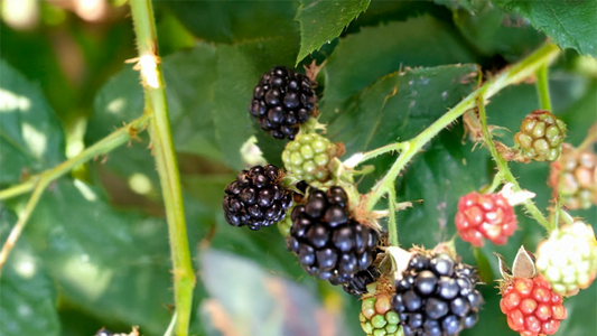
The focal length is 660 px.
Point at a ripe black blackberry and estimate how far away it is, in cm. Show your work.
Location: (330, 238)
Opposite edges: (307, 199), (353, 276)
Apparent size = sqrt((353 - 307)^2 + (276 - 199)^2) = 90 px
Real size: about 2.0 cm
Distance = focal length * real size / apparent size = 660 * 2.0 / 90 = 14.7 cm
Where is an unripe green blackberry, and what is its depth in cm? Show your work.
Location: (309, 157)
Opposite edges: (283, 161), (336, 152)
Apparent size = sqrt((336 - 283)^2 + (161 - 152)^2) = 54 px
Real size: about 1.3 cm
Distance = focal length * real size / apparent size = 660 * 1.3 / 54 = 15.9 cm
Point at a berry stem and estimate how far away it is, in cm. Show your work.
Location: (459, 111)
Opposite edges: (367, 201), (553, 44)
Apparent size = sqrt((553 - 367)^2 + (201 - 44)^2) = 243 px
Real size: about 7.0 cm
Distance = focal length * real size / apparent size = 660 * 7.0 / 243 = 19.0 cm
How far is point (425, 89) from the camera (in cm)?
20.0
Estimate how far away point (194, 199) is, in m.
0.260
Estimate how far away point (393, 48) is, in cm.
20.8
